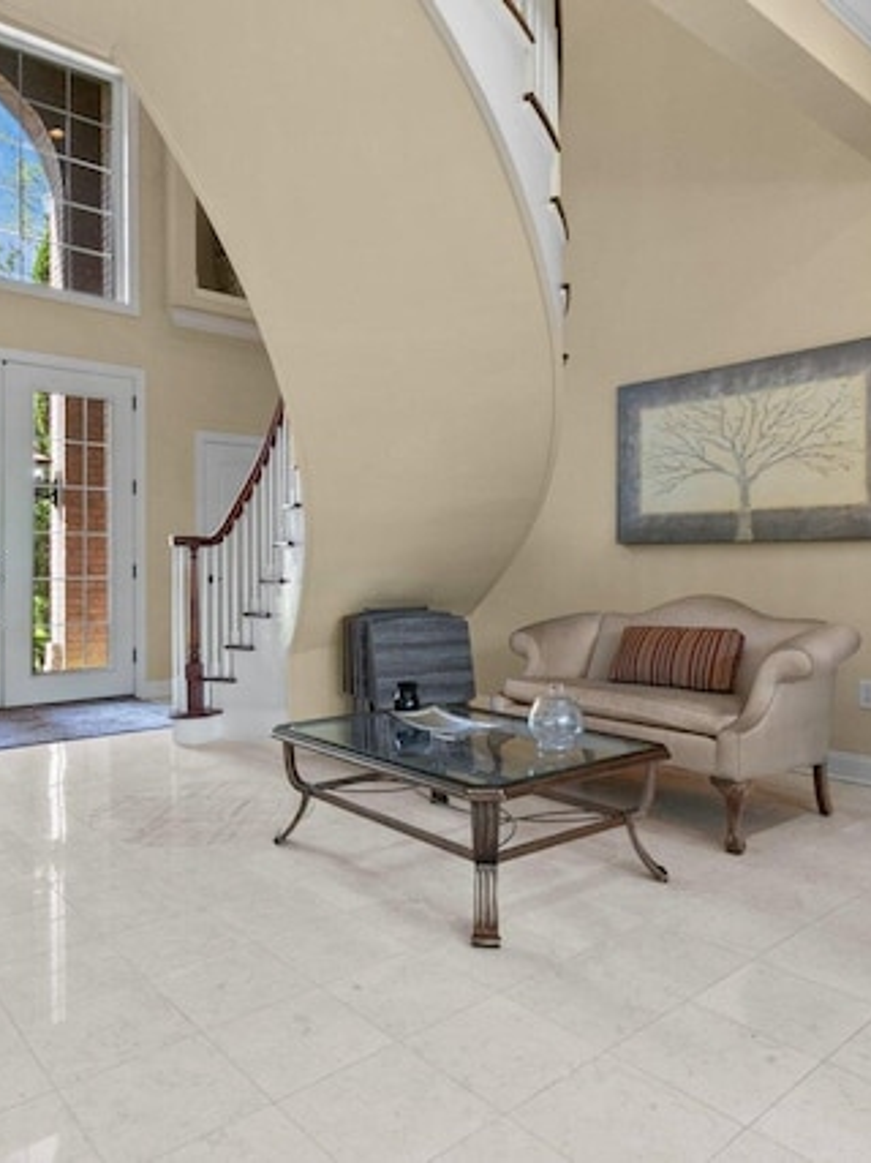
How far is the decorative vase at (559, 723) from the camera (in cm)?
282.2
